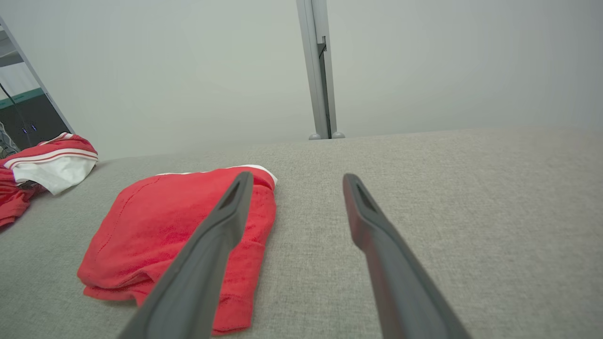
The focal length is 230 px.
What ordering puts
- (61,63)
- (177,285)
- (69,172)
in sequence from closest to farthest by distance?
1. (177,285)
2. (69,172)
3. (61,63)

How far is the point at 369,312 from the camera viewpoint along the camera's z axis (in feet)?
0.50

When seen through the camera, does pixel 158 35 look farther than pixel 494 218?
Yes

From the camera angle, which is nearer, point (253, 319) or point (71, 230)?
point (253, 319)

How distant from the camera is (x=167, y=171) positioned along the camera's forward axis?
389 millimetres

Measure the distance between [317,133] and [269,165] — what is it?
1.264 feet

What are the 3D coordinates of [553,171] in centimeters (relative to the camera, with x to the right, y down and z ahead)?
(27.3, 0.5, 23.5)

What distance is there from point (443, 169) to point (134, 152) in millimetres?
1018

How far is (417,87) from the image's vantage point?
0.58 meters

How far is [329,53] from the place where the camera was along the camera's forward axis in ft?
1.90

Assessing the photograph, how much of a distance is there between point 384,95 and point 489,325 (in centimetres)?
56.3

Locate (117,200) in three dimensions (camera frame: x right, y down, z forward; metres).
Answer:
(-0.179, 0.033, 0.220)

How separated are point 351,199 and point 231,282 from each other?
0.384ft

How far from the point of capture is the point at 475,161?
27.2cm

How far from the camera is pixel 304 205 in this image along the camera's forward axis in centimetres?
24.9

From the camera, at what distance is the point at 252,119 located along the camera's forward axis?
713 millimetres

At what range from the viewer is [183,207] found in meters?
0.20

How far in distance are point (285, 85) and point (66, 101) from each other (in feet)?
2.77

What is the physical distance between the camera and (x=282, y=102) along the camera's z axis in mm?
668

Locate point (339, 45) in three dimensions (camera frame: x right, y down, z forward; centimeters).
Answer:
(9.7, -29.8, 56.4)

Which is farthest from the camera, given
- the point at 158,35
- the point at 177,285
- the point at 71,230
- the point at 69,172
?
the point at 158,35

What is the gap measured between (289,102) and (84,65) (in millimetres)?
697
